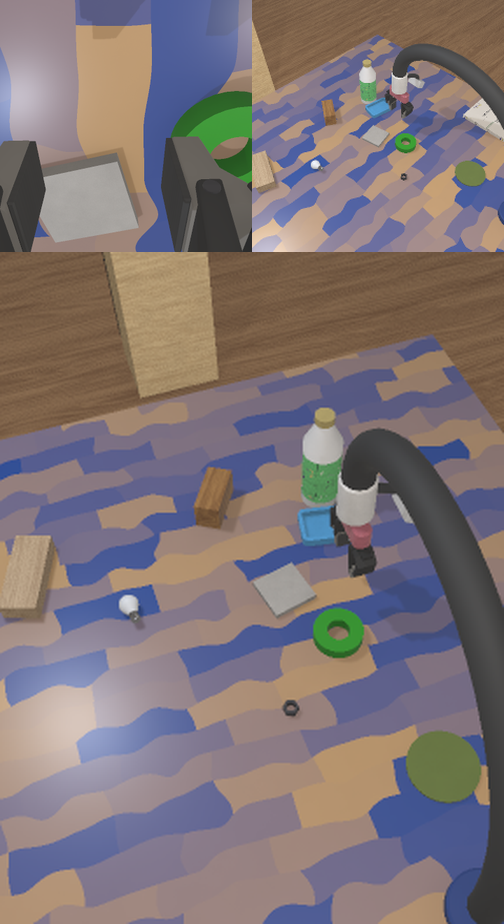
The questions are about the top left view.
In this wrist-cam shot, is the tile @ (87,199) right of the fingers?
No.

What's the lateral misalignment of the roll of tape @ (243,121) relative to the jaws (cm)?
7.7 to the right

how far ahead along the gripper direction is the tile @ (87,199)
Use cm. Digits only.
6.1

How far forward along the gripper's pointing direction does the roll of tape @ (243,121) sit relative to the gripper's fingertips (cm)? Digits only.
5.3

